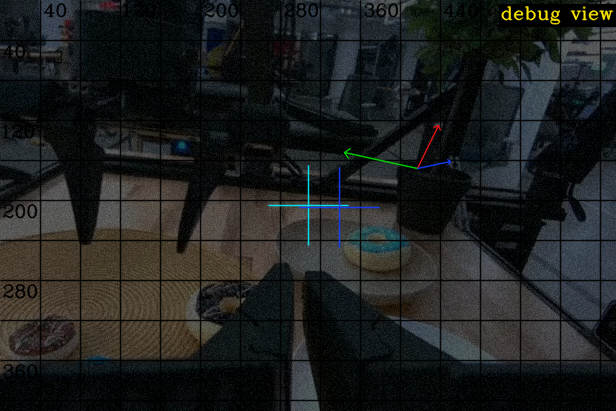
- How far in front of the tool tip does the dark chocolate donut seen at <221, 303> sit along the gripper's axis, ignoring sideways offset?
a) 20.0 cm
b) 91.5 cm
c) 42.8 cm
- a
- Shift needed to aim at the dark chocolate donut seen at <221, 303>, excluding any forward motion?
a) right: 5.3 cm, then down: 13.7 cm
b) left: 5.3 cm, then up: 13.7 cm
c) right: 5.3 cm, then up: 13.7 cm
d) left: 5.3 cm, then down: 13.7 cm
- d
